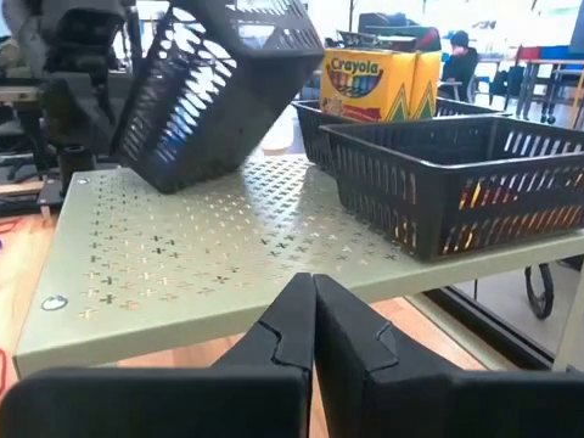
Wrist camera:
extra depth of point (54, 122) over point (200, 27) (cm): 9.9
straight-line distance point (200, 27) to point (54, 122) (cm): 17.8
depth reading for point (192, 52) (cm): 23.1
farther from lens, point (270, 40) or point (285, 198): point (285, 198)
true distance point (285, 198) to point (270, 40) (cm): 10.3
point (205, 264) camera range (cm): 19.2
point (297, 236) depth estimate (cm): 22.6
